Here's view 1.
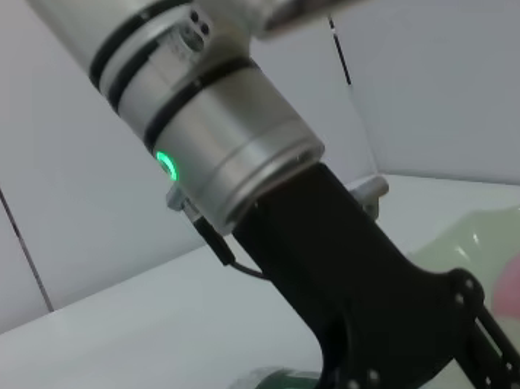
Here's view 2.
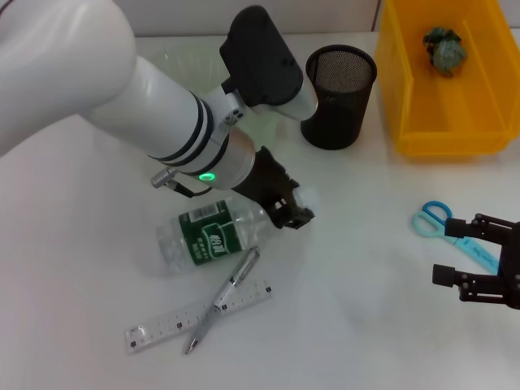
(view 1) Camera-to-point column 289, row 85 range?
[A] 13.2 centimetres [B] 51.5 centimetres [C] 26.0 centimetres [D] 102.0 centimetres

D

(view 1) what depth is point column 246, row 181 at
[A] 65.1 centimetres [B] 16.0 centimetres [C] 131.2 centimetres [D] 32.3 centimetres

D

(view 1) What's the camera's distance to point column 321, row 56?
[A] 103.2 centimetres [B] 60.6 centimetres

A

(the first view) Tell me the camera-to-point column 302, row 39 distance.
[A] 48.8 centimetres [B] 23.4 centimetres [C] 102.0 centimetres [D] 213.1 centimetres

C

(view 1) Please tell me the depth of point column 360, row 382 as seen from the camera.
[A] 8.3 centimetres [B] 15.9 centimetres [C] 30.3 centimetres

C

